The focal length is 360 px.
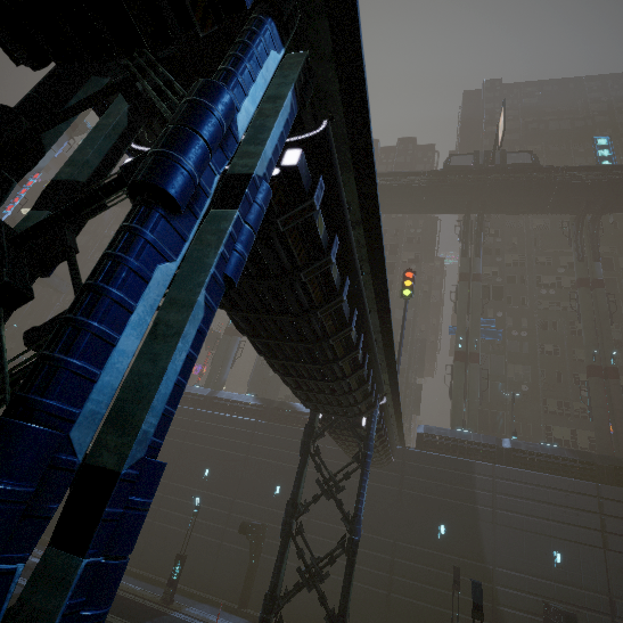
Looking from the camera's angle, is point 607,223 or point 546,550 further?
point 607,223

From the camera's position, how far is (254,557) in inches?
967

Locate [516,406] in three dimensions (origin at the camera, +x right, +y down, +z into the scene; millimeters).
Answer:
(20764, 9591, 36152)

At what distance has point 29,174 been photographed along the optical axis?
36673 mm

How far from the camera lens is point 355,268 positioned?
8.22 metres

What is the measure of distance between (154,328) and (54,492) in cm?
136

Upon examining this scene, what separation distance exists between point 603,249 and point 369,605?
4702cm

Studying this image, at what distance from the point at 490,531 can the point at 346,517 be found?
594 inches

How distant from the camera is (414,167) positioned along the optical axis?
189ft

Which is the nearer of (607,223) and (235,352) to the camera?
(235,352)

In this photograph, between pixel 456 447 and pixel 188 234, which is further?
pixel 456 447

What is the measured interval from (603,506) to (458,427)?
10300 millimetres

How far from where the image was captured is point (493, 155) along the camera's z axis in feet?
116

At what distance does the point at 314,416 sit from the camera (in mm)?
15827

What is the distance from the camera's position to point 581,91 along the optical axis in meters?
57.6

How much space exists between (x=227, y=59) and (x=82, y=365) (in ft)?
10.3

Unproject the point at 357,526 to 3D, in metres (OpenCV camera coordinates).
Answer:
(1.68, 7.89, 13.15)

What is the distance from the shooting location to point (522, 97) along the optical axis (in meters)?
59.6

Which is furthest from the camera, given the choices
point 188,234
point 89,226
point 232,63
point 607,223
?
point 89,226

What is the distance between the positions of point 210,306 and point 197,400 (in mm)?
32423

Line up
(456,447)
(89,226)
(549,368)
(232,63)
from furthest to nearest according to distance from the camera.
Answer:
(89,226) → (549,368) → (456,447) → (232,63)

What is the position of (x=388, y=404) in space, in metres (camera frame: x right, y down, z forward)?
(3.92, 4.73, 18.22)

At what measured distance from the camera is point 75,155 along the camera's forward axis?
5.04 m
